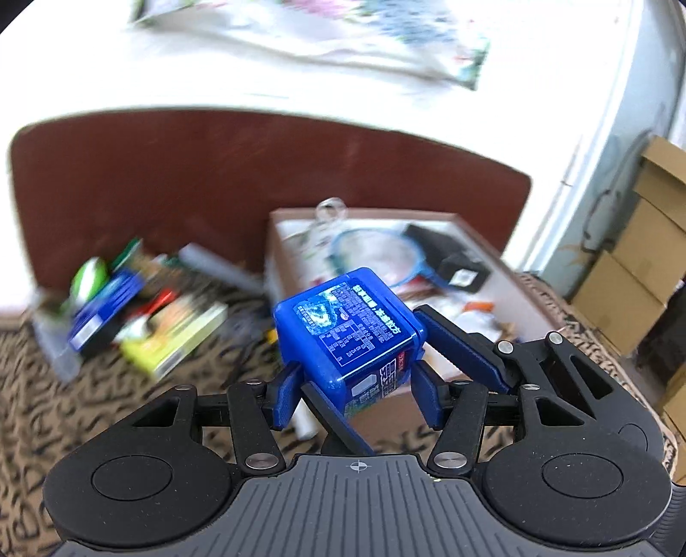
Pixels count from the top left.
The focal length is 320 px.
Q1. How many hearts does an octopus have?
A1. An octopus has three hearts.

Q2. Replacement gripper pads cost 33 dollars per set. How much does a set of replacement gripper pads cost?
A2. 33 dollars

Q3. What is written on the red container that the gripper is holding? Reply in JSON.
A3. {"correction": "The container in the gripper is blue, not red", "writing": "small white printed text, too blurry to read reliably"}

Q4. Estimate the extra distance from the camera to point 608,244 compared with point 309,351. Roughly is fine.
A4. It's 89 centimeters deeper.

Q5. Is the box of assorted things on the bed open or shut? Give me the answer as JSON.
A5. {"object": "box of assorted things", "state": "open"}

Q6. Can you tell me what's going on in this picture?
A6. A black robotic gripper holds a blue container over a patterned bed, with a box of assorted items and a pile of small objects near a curved headboard.

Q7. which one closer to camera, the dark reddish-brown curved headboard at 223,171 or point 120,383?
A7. The closer one is point 120,383.

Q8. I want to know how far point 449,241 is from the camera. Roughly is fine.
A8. Somewhere near 46 centimeters.

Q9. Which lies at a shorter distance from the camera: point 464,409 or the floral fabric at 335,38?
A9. I'd say point 464,409.

